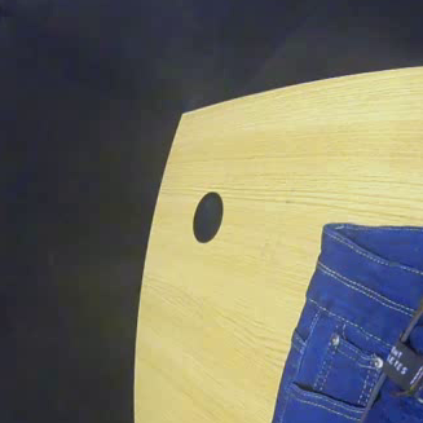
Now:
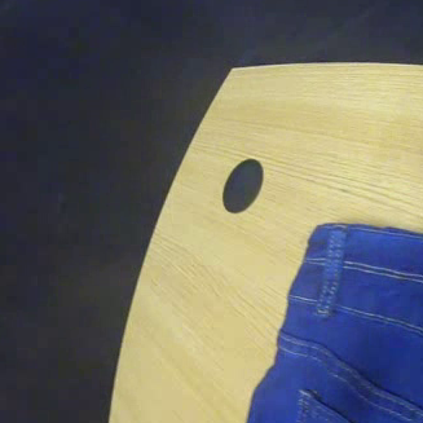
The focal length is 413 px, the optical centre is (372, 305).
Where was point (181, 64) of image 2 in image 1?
[136, 117]
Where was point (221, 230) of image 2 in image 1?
[197, 260]
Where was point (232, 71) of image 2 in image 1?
[182, 116]
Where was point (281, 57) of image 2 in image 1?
[225, 94]
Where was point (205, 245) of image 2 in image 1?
[185, 276]
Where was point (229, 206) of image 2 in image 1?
[200, 237]
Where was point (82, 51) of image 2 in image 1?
[44, 120]
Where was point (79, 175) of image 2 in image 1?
[66, 230]
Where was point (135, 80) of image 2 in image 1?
[98, 139]
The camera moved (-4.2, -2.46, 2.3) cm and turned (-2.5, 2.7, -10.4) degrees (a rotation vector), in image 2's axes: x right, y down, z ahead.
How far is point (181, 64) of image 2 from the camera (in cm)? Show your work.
In image 1: (136, 117)
Lens distortion: too large to triangulate
Estimated depth ≈ 35.1 cm
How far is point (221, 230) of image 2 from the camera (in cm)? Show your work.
In image 1: (197, 260)
Lens distortion: too large to triangulate
Estimated depth ≈ 37.1 cm
